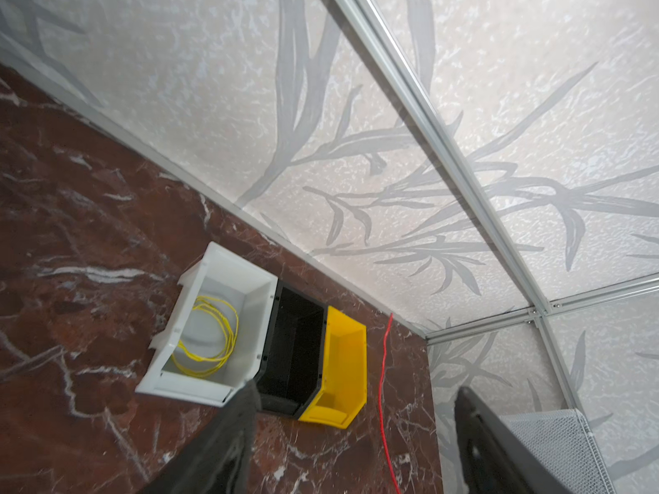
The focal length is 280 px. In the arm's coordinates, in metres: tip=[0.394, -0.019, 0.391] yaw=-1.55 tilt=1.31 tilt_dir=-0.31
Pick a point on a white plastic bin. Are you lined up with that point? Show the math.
White plastic bin: pixel (221, 276)
Going straight down, the gripper lands at: (63, 466)
Offset right in the picture ≈ 0.078 m
Offset up in the picture ≈ 0.234 m
Picture right, in the arm's axes = (cos(yaw), sin(yaw)) = (cos(-1.55), sin(-1.55)) = (0.021, -1.000)
Picture up, in the arm's axes = (-sin(yaw), cos(yaw)) = (1.000, 0.021)
Move = offset right · picture right + offset up · picture up = 0.078 · (0.021, -1.000) + 0.234 · (1.000, 0.021) = (0.236, -0.073) m
New position = tip + move = (0.394, -0.019) + (0.236, -0.073) = (0.630, -0.092) m
Distance to move = √(0.236² + (-0.073)²) = 0.247 m
Lined up (within 0.02 m)? 0.247 ≥ 0.02, so no
